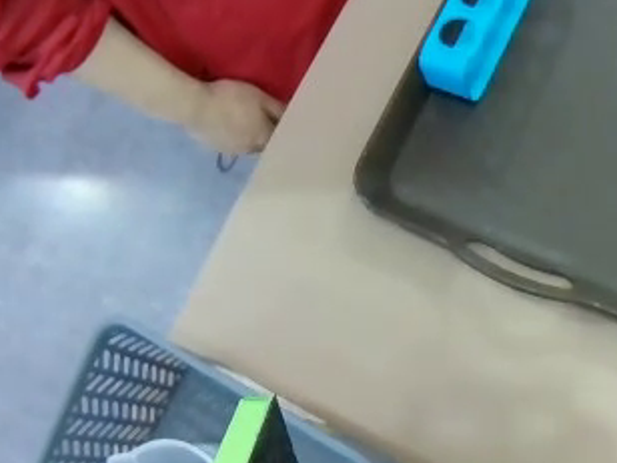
Q: Does the spot at pixel x=395, y=65 appear closer to the camera than the spot at pixel x=585, y=165 in this picture?
(A) No
(B) Yes
A: (A) No
Q: So how far away from us is the spot at pixel x=393, y=137 in this picture?
(A) 22.1 in
(B) 55.0 in
(C) 86.8 in
(D) 34.9 in
A: (A) 22.1 in
Q: Depth check: is the spot at pixel x=27, y=387 in front of the spot at pixel x=413, y=17 from the camera's point of view?
(A) No
(B) Yes
A: (A) No
Q: I'd like the distance from the camera to the spot at pixel x=303, y=369.
(A) 43.1 in
(B) 11.2 in
(C) 5.7 in
(D) 22.0 in
A: (D) 22.0 in
Q: Estimate the camera's range to the spot at pixel x=255, y=321.
(A) 6.4 in
(B) 12.1 in
(C) 43.5 in
(D) 22.9 in
A: (D) 22.9 in
